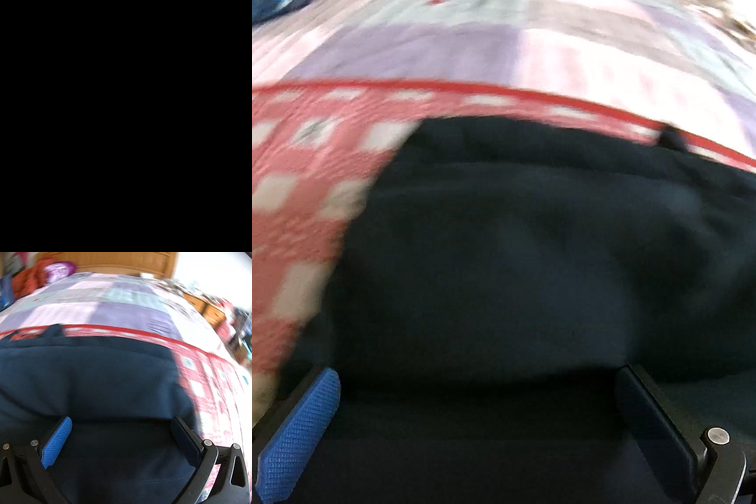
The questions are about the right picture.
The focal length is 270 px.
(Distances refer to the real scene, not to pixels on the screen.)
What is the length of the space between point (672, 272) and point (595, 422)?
8.6 cm

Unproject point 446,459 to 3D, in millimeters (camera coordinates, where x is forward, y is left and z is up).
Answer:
(86, 20, -80)

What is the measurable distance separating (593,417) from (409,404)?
79 millimetres

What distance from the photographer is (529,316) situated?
11.9 cm

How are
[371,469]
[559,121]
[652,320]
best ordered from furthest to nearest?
1. [559,121]
2. [652,320]
3. [371,469]

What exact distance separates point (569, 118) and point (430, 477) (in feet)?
0.833

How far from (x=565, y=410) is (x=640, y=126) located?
0.244m

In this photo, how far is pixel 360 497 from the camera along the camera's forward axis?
0.068 meters

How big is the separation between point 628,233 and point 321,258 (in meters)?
0.170

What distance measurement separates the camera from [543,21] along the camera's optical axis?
307 millimetres

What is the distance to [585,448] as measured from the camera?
0.093 metres

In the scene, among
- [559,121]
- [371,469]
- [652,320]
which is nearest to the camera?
[371,469]

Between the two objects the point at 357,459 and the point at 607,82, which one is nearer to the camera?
the point at 357,459

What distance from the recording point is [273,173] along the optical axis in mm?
161

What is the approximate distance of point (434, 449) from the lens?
8.9cm

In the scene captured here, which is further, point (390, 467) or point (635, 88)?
point (635, 88)

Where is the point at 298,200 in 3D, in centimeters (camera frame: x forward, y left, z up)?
(15.3, 13.7, 3.7)

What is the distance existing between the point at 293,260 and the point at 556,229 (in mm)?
149

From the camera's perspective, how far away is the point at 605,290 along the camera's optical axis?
0.132 meters

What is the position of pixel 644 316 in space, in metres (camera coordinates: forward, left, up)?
(0.129, -0.072, -0.032)

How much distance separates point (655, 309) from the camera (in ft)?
0.426

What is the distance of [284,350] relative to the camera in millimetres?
109
